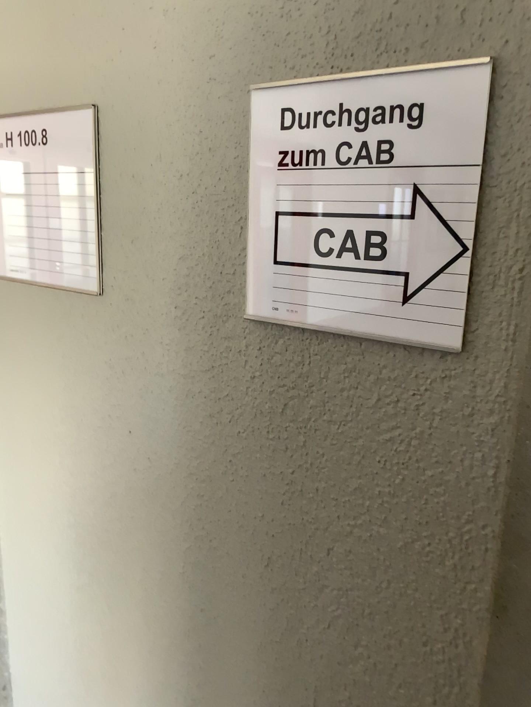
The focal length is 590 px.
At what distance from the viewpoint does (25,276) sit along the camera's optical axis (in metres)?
0.80

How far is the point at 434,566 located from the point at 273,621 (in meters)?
0.21

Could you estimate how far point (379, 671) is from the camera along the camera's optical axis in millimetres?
557

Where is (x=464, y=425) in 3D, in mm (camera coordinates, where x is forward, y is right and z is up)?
(476, 161, -64)

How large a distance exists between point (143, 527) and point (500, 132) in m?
0.58

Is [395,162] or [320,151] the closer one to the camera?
[395,162]

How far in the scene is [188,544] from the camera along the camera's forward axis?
691 millimetres

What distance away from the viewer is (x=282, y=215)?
544 millimetres

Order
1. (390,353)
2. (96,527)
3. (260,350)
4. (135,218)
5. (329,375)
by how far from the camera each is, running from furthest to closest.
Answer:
1. (96,527)
2. (135,218)
3. (260,350)
4. (329,375)
5. (390,353)

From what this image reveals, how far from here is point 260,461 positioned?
61 cm

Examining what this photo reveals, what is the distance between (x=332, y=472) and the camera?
0.56 metres

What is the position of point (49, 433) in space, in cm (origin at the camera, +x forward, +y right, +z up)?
(82, -30, -12)

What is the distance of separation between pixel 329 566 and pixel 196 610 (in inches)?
8.4

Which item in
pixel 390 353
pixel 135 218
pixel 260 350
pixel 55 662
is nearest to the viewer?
pixel 390 353

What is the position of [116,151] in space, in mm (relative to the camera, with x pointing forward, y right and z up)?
(661, -165, 217)

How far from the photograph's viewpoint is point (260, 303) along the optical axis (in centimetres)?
57

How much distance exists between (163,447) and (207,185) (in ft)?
0.99

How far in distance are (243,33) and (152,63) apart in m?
0.12

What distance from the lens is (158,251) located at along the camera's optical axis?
0.65 m

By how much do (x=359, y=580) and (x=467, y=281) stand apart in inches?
11.7

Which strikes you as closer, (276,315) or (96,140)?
(276,315)

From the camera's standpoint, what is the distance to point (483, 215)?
1.44ft

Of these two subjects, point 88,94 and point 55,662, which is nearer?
point 88,94
